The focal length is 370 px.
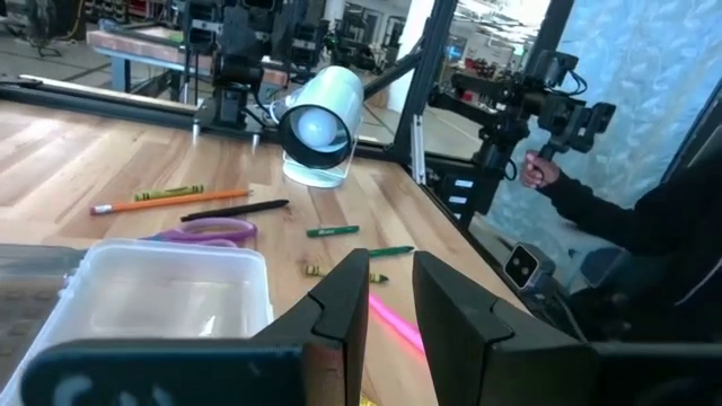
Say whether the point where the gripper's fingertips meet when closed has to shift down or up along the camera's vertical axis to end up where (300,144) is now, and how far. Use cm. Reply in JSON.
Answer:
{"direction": "up", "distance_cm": 11.4}

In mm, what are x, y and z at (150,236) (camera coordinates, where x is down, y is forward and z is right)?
(31, 371, -217)

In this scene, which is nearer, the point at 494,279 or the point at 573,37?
the point at 494,279

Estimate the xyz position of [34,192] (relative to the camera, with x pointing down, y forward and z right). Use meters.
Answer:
(-0.015, 0.393, -0.358)

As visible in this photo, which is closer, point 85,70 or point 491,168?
point 491,168

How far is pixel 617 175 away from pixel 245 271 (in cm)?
170.3

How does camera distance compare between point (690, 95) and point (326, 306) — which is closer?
point (326, 306)

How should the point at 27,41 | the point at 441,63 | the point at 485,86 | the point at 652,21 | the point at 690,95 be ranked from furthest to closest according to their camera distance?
1. the point at 27,41
2. the point at 652,21
3. the point at 690,95
4. the point at 485,86
5. the point at 441,63

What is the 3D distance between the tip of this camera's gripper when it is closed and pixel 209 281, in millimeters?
268

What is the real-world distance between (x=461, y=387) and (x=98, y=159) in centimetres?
57.2

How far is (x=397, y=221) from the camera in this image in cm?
53.7

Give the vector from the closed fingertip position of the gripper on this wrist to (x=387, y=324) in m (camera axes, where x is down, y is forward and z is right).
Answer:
(0.091, 0.230, 0.012)

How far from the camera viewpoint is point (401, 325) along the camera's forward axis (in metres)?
0.333

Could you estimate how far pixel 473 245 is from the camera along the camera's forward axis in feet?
1.731

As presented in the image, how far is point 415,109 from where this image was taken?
74.3 centimetres

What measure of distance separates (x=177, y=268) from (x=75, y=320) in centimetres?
8.5

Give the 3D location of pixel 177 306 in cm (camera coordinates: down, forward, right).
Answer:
(8.2, 29.6, -15.2)

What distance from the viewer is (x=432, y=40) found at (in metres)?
0.688

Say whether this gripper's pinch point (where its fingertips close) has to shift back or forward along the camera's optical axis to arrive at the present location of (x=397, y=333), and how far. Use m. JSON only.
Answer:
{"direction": "forward", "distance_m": 0.223}

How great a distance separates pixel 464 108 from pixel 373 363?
2.382 feet

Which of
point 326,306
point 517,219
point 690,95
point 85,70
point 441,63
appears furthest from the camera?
point 85,70

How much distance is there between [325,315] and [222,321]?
0.262m

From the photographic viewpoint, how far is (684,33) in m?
1.262

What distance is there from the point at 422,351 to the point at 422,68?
1.840 ft

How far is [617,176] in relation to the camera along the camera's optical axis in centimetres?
153.6

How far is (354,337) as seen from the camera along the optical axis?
0.243ft

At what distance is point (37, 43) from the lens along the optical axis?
12.948 ft
